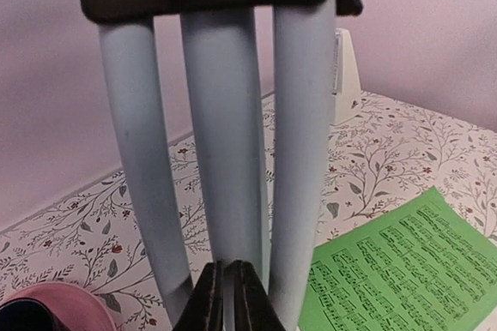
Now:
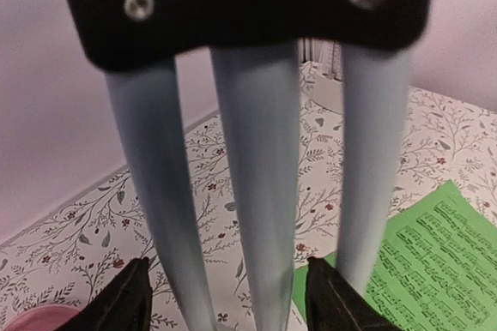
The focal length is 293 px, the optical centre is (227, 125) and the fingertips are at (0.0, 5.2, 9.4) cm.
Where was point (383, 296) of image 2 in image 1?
[364, 287]
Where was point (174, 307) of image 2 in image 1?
[154, 283]
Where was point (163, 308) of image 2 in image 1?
[156, 289]
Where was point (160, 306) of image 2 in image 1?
[152, 287]
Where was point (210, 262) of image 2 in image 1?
[203, 251]
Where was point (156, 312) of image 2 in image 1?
[149, 293]
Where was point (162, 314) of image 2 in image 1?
[154, 294]
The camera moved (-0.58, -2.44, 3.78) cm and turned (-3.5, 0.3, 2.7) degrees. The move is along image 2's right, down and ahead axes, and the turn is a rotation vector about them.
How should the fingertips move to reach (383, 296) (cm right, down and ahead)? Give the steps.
In image 1: (364, 287)
Lens distortion: too large to triangulate
Estimated depth ~ 25.3 cm
Right of the camera ~ 17.1 cm
Down from the camera ~ 18.8 cm
Offset = (right, down, depth) - fingertips = (17.1, 18.8, 25.3) - (0.0, 5.2, 9.4) = (17.1, 13.6, 15.9) cm
Is that point where the fingertips would close? no
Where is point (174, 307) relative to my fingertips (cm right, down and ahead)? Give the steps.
In image 1: (154, 283)
Lens distortion: too large to triangulate
Estimated depth ~ 28.5 cm
Right of the camera ~ -6.0 cm
Down from the camera ~ 20.6 cm
Offset = (right, down, depth) - fingertips = (-6.0, 20.6, 28.5) - (0.0, 5.2, 9.4) = (-6.0, 15.4, 19.1) cm
Is that point where the fingertips would close? no
